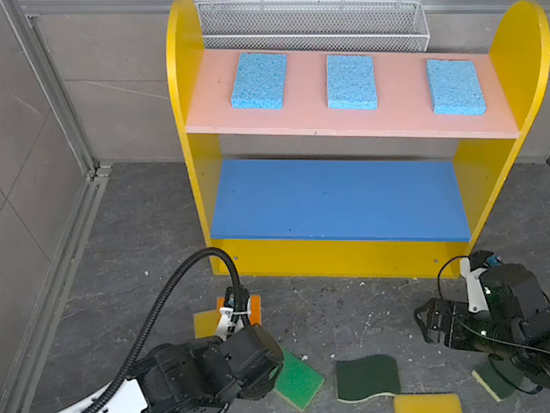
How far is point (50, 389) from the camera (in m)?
0.878
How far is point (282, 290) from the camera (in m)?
1.004
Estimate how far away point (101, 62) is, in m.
1.049
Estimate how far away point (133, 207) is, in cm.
114.3
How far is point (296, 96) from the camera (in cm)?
75.2
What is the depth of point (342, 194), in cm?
98.3
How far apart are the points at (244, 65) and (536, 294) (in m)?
0.537
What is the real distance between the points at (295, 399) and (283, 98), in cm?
50.8
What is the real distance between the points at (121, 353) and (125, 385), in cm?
46.7
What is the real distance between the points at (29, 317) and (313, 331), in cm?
59.4
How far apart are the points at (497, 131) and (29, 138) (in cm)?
92.3
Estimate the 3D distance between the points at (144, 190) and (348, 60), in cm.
62.9
